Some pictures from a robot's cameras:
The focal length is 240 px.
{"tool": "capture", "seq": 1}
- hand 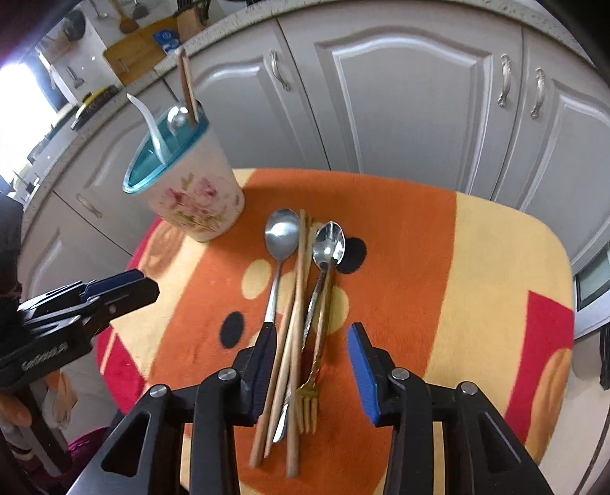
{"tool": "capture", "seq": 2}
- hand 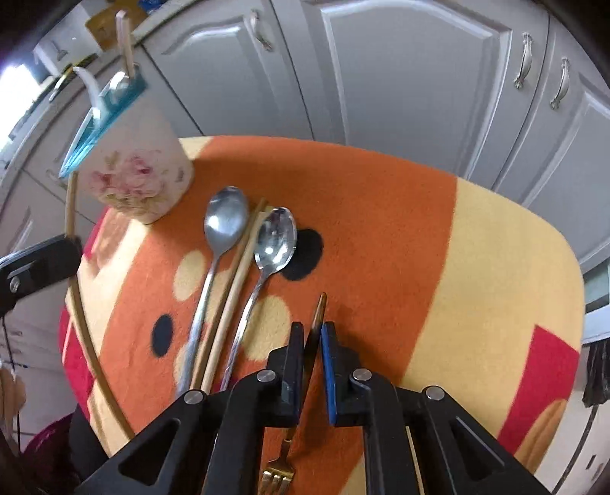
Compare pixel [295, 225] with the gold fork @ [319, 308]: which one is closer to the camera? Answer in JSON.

{"value": "gold fork @ [319, 308]"}

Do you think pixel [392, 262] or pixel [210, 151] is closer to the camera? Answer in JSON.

{"value": "pixel [392, 262]"}

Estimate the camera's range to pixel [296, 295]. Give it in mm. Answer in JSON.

{"value_mm": 145}

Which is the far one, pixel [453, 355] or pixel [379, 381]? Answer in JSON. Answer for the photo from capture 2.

{"value": "pixel [453, 355]"}

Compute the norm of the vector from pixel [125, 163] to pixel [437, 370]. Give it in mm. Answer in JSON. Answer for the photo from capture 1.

{"value_mm": 806}

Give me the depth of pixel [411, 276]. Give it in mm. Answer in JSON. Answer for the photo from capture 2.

{"value_mm": 133}

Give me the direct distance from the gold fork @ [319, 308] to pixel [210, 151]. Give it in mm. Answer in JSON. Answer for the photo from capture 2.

{"value_mm": 217}

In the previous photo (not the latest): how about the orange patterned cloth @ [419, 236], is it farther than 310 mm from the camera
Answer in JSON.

{"value": false}

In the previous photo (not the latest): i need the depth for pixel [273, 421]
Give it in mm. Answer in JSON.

{"value_mm": 153}

